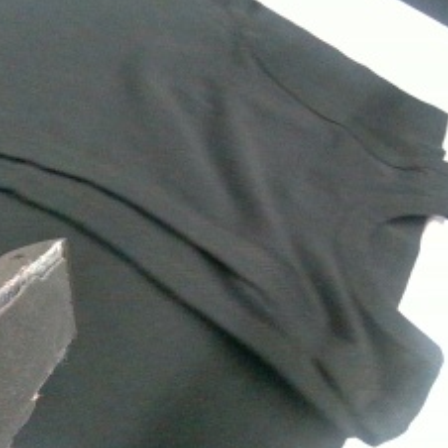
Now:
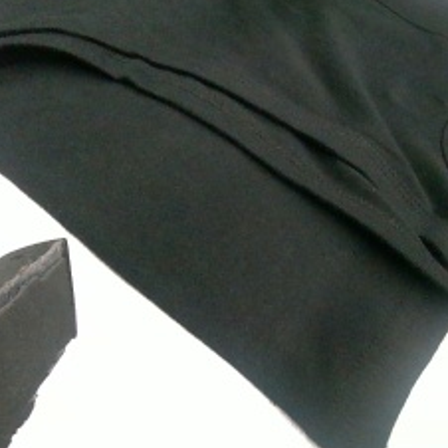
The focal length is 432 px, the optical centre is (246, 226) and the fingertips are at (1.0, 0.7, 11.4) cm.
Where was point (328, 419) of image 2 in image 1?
out of view
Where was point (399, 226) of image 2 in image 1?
[293, 350]
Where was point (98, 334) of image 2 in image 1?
out of view
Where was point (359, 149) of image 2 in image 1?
[256, 261]
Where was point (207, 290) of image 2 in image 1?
[83, 431]
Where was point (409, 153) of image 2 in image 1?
[304, 260]
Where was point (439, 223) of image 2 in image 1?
[331, 343]
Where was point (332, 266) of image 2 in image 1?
[220, 396]
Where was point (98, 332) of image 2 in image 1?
out of view
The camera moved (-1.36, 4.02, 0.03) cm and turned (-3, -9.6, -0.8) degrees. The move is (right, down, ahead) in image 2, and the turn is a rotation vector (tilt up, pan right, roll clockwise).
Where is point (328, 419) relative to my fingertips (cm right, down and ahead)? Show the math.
Same point in image 1: out of view, so can't triangulate
Depth ≈ 12.8 cm
Right of the camera = (x − centre x) × depth ÷ focal length = (328 − 246) × 12.8 ÷ 432 = 2.4 cm
Down from the camera = (y − centre y) × depth ÷ focal length = (419 − 226) × 12.8 ÷ 432 = 5.7 cm
Offset = (right, down, depth) − fingertips = (2.4, 5.7, 12.8) − (1.0, 0.7, 11.4) = (1.4, 5.0, 1.4) cm
Would the fingertips close on that exact spot? no
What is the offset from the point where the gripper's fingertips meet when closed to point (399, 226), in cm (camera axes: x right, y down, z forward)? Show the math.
Same point in image 1: (293, 350)
Lens distortion: small
Corrected for the turn = (293, 350) rotated by (3, 9.6, 0.8) degrees = (365, 331)
Disparity in y = 331 − 226 = 105 px
Pixels from centre = 331 − 226 = 105 px
Depth = (focal length × move down − pixels from centre × move ahead) ÷ disparity = (432 × 4.02 − 105 × 0.03) ÷ 105 = (1736.64 − 3.15) ÷ 105 = 1733.49 ÷ 105 = 16.5 cm
Right of the camera = (x − centre x) × depth ÷ focal length = (399 − 246) × 16.5 ÷ 432 = 5.8 cm
Down from the camera = (y − centre y) × depth ÷ focal length = (226 − 226) × 16.5 ÷ 432 = 0.0 cm
Offset = (right, down, depth) − fingertips = (5.8, 0.0, 16.5) − (1.0, 0.7, 11.4) = (4.8, -0.7, 5.1) cm
Would the fingertips close on that exact spot? no
